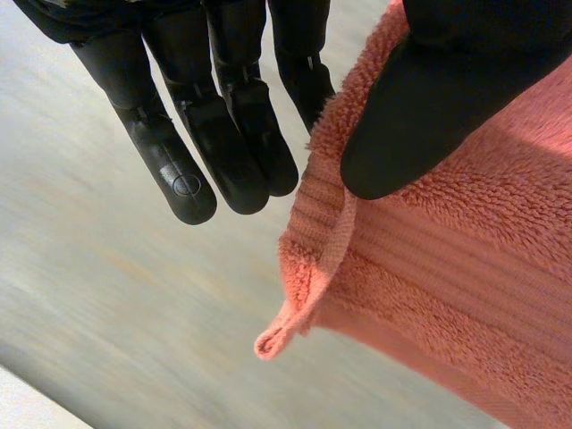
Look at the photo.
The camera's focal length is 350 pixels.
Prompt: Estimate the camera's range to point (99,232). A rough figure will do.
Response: 55 cm

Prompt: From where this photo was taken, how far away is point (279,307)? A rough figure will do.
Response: 52 cm

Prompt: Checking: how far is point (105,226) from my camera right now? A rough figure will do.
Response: 55 cm

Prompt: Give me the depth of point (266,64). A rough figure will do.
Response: 57 cm

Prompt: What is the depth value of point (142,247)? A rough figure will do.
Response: 54 cm

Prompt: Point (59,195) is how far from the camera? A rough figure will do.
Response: 56 cm

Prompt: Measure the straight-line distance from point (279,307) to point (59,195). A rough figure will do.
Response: 40 cm

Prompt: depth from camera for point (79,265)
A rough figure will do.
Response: 54 cm

